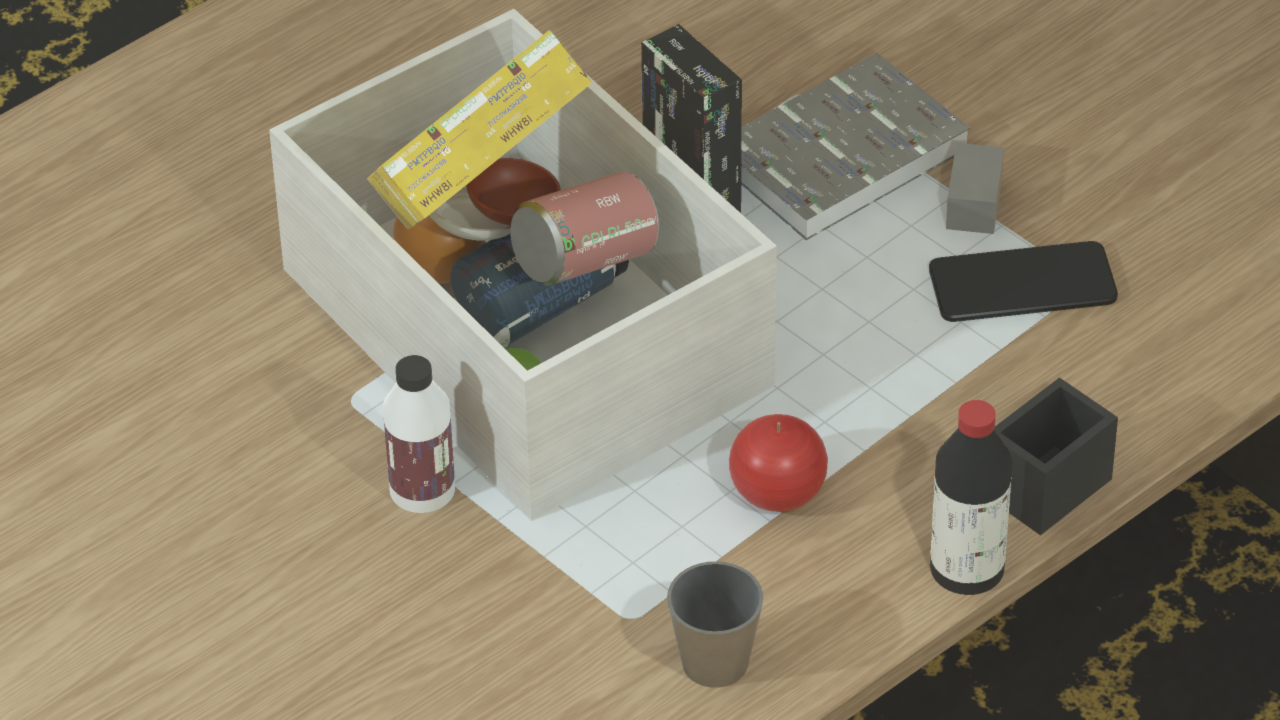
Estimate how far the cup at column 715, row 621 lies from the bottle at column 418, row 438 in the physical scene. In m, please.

0.29 m

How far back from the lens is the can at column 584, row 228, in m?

3.58 m

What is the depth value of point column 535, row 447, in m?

3.52 m

